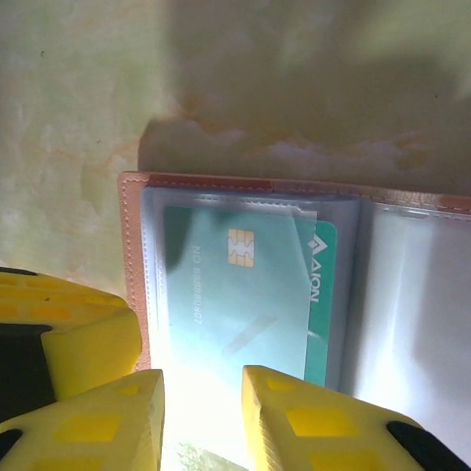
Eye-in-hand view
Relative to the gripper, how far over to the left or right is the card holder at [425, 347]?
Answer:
right by 0.055 m
